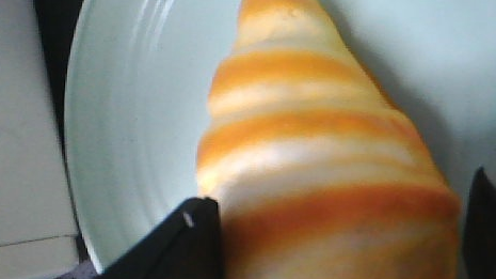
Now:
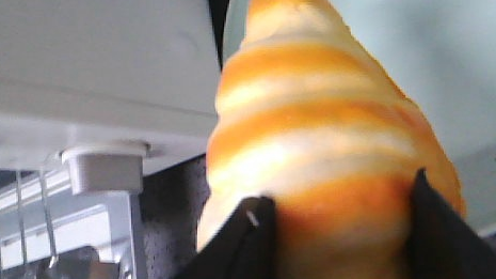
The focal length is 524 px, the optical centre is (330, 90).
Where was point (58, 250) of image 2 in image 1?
out of view
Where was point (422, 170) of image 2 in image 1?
moved
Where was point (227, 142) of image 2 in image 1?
moved
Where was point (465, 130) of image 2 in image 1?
hidden
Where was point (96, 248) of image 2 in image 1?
out of view
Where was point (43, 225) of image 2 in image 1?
out of view
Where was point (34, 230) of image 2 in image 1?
out of view
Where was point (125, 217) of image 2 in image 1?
out of view
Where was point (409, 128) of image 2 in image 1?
moved
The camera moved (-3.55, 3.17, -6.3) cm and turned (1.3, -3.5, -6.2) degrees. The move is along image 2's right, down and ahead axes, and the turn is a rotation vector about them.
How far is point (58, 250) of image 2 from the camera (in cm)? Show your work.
Same point in image 1: out of view, so can't triangulate
Depth ≈ 30.6 cm
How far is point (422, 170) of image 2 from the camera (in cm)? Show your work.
Same point in image 1: it moved, so can't triangulate
Depth ≈ 11.8 cm
